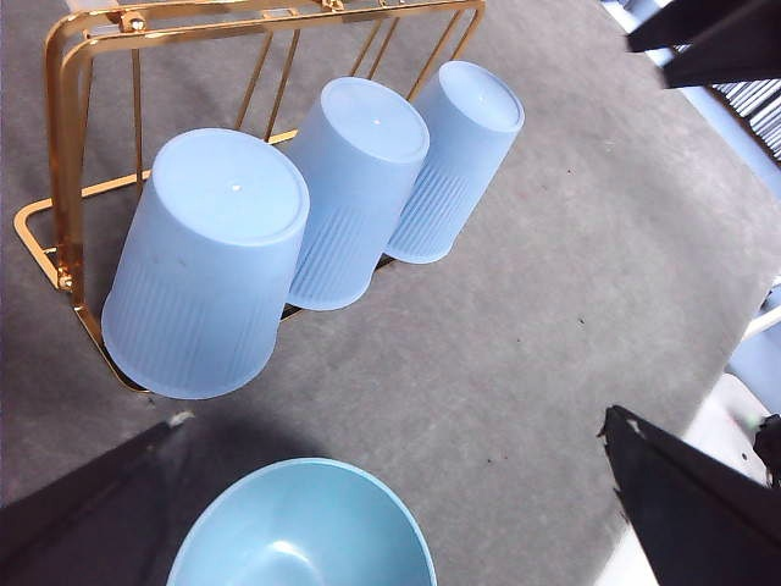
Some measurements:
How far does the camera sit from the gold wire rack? 0.319 m
